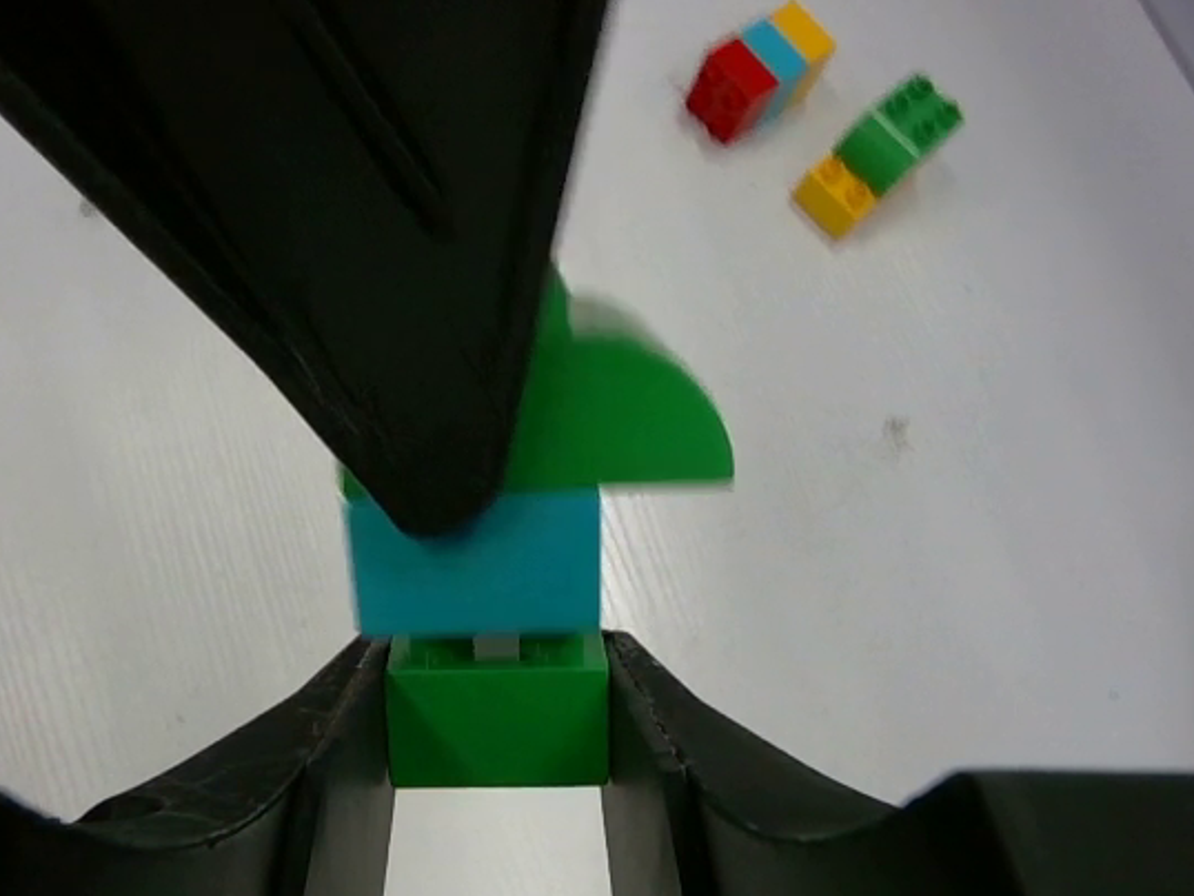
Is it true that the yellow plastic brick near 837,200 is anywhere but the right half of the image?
no
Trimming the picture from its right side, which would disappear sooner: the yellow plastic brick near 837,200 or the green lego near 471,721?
the yellow plastic brick
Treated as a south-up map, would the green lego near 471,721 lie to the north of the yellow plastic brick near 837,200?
yes
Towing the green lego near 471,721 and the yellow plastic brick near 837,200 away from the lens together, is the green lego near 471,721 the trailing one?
yes
